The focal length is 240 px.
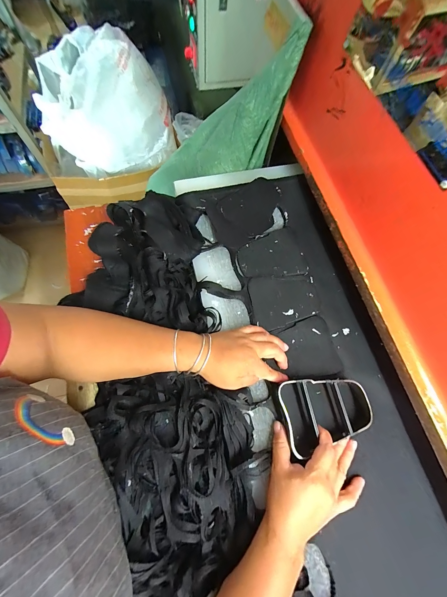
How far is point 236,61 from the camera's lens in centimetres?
94.7

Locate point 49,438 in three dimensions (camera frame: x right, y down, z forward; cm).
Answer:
(-14.7, 11.9, 20.5)

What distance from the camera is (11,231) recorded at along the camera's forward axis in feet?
4.245

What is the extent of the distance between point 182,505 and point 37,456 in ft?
0.705

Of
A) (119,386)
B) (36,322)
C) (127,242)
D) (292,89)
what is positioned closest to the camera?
(36,322)

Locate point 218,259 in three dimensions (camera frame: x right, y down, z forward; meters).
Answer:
(-0.010, -0.075, 0.464)

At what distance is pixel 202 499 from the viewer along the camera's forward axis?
0.310 metres

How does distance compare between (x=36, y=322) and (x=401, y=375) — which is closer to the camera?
(x=36, y=322)

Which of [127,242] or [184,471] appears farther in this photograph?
[127,242]

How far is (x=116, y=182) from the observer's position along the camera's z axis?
41.15 inches

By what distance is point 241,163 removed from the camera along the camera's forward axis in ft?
1.767

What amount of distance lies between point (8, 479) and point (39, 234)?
5.140ft

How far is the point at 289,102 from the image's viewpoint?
0.486m

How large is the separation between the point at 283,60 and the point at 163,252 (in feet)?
1.233

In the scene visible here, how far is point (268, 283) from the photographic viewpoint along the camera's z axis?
17.52 inches

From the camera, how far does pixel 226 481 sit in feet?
1.091

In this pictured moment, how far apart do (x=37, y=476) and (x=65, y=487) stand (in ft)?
0.079

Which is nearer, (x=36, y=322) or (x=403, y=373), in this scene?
(x=36, y=322)

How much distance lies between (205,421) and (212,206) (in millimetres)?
386

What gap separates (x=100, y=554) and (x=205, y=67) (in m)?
1.250

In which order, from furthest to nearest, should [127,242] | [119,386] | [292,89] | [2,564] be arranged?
[292,89] → [127,242] → [119,386] → [2,564]

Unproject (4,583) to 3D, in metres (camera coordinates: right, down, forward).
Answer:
(-0.121, 0.157, 0.134)

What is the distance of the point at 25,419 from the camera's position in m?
0.202
